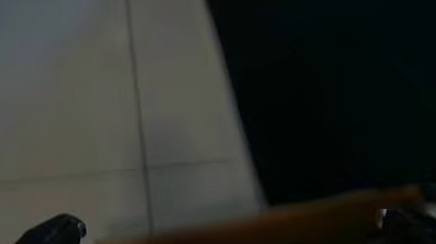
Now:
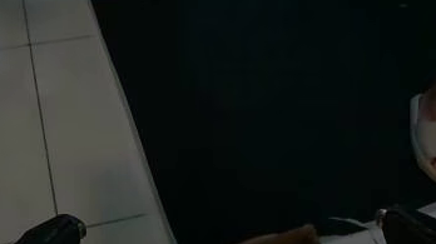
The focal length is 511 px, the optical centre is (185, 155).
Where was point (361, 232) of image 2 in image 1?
out of view
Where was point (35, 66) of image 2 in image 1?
[129, 3]
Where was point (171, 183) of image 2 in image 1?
[260, 131]
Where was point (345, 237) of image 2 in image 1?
out of view
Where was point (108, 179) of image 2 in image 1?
[196, 121]
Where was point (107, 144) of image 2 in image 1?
[197, 86]
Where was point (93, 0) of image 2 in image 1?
out of view
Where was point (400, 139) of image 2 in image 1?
out of view
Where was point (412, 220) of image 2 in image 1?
on the gripper
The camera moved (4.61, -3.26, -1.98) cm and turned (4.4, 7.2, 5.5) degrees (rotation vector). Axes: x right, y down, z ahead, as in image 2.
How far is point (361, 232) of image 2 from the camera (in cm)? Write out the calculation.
In image 1: out of view, so can't triangulate
Depth ≈ 95.1 cm
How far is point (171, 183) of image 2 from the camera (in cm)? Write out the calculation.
In image 1: (260, 131)
Lens distortion: small
Corrected for the turn = (260, 131) rotated by (-4.4, -7.2, -5.5) degrees = (195, 166)
Parallax in x = 195 - 171 = 24 px
Pixels from centre = 195 - 185 = 10 px
Depth = (focal length · move right - pixels from centre · move ahead) / parallax = (511 · 4.61 - 10 · (-1.98)) / 24 = (2355.71 - (-19.8)) / 24 = 2375.51 / 24 = 99.0 cm
